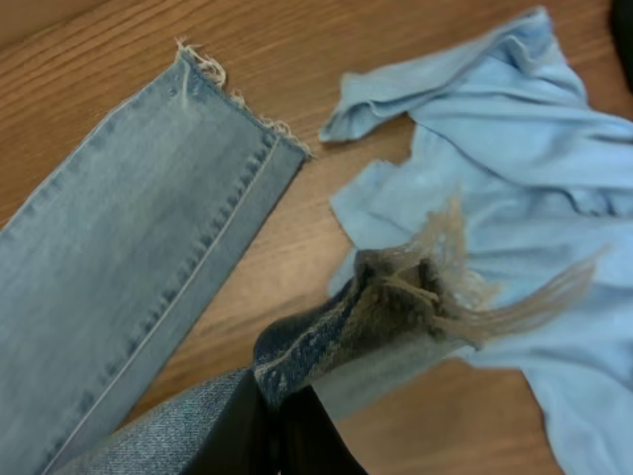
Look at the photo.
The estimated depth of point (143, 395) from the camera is 287 millimetres.
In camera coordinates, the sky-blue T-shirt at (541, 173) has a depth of 253 millimetres.
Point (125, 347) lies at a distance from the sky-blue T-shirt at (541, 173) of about 286 millimetres.
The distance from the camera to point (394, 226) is 273 millimetres.
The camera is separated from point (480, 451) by 272 millimetres.
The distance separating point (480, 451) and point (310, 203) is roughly 186 millimetres.
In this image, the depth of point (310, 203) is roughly 288 millimetres.
